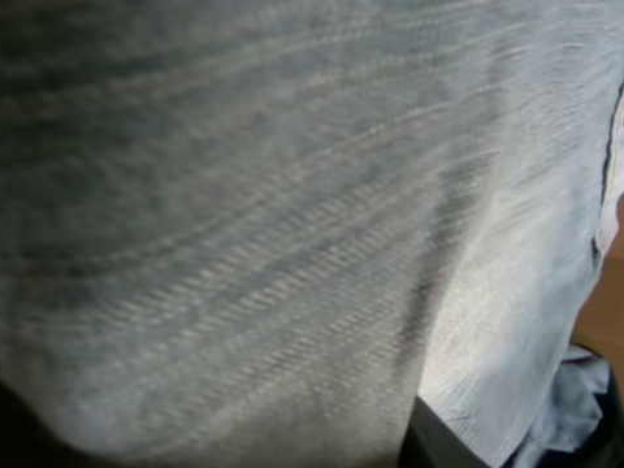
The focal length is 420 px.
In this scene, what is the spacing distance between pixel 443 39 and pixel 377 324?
6.9cm

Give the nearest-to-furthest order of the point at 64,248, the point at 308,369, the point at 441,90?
1. the point at 64,248
2. the point at 308,369
3. the point at 441,90

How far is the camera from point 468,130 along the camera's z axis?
115 millimetres

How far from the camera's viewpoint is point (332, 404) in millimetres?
79

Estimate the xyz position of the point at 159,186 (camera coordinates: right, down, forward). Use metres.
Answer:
(-0.022, -0.007, 0.061)

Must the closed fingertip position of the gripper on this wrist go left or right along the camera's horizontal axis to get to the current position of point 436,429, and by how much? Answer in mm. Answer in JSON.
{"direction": "right", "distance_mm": 19}

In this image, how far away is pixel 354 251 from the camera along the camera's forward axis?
0.285 ft

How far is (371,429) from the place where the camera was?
0.080 m

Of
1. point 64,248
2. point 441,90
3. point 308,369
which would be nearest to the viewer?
point 64,248

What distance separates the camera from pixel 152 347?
0.210 ft

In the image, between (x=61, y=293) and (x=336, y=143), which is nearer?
(x=61, y=293)

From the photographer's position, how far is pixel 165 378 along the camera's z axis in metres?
0.066

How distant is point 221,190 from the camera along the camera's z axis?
67mm

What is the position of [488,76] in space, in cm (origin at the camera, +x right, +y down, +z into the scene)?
(5.0, -4.5, 11.9)

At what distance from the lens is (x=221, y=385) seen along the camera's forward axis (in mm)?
71

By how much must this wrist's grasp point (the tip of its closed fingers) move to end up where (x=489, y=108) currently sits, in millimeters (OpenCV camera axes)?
(52, -70, 27)

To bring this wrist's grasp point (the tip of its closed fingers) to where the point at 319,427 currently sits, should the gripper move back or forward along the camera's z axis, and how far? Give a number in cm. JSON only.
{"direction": "back", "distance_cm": 1.8}

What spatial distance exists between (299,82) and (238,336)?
0.149 ft

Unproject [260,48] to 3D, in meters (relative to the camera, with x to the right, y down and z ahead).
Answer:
(-0.008, -0.030, 0.068)

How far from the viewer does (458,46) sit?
10.5 cm

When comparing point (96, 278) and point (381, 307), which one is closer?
point (96, 278)

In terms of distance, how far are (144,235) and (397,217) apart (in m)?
0.055

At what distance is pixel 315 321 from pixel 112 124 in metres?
0.048

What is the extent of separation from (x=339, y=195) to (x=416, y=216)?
2.5 cm

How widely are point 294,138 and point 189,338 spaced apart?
0.038 m

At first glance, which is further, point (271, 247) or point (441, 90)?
point (441, 90)

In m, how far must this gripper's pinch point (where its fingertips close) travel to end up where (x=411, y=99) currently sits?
0.069
